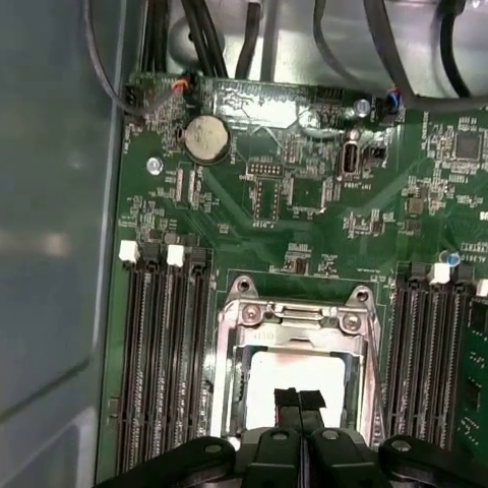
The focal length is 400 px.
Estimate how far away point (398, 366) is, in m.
0.19
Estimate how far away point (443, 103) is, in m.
0.18
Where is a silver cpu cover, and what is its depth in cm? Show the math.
Position in the image: (276, 343)
Endpoints: (217, 355), (377, 365)
Size in pixels = √((377 − 217)² + (365 − 355)²) = 160 px
Real size ≈ 7.5 cm
Depth = focal length × real size / size in pixels = 400 × 7.5 / 160 = 18.8 cm
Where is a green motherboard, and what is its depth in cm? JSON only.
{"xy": [316, 192], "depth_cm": 18.9}
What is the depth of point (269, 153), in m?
0.19
